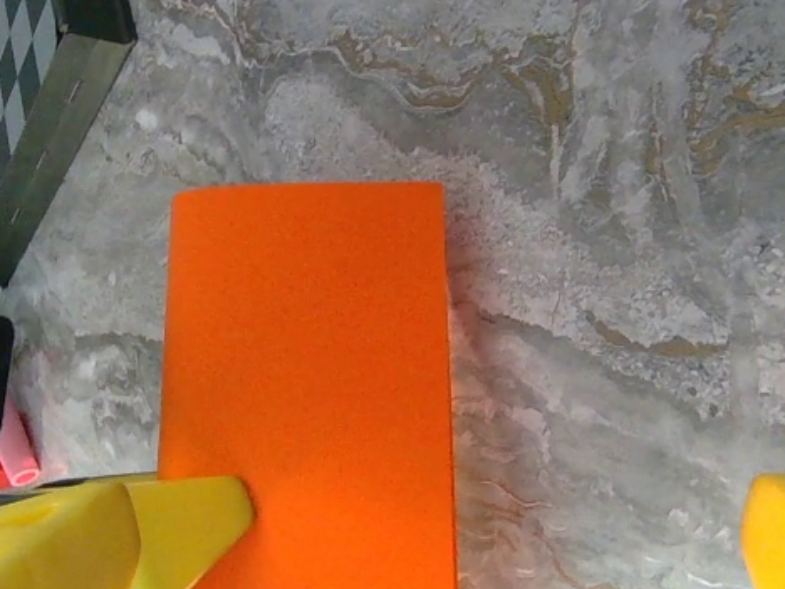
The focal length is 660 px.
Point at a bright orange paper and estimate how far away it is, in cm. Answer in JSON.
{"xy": [306, 361], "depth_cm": 19.1}
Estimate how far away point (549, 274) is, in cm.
19.9
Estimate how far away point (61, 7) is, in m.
0.39
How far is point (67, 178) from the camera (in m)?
0.50
